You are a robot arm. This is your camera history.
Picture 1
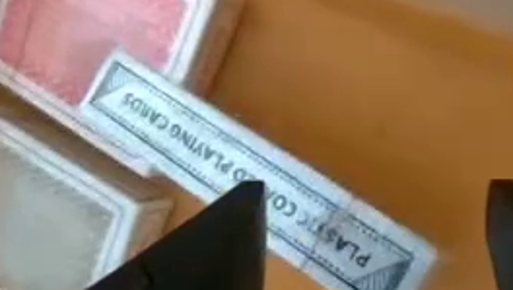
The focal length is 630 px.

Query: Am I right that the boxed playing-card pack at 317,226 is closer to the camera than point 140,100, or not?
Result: yes
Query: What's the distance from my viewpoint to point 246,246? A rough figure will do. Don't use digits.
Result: three inches
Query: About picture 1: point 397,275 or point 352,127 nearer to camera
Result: point 397,275
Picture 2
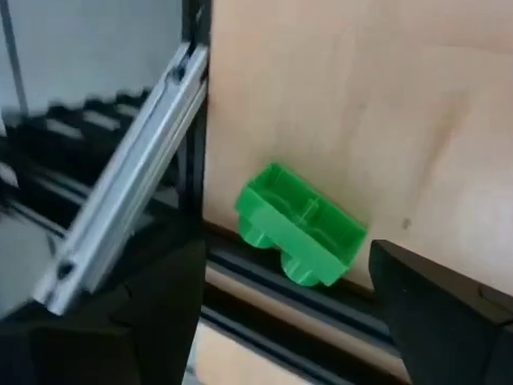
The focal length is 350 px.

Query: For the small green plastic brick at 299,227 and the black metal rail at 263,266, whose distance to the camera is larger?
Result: the black metal rail
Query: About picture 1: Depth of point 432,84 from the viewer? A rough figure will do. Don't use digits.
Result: seven inches
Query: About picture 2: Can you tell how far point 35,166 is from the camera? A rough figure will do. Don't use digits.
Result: eleven inches
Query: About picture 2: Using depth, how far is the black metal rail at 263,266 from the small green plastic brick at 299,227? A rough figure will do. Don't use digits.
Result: two inches
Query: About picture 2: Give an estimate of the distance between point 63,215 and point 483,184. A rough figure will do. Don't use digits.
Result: eleven inches
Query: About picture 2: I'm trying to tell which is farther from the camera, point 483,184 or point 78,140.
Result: point 78,140
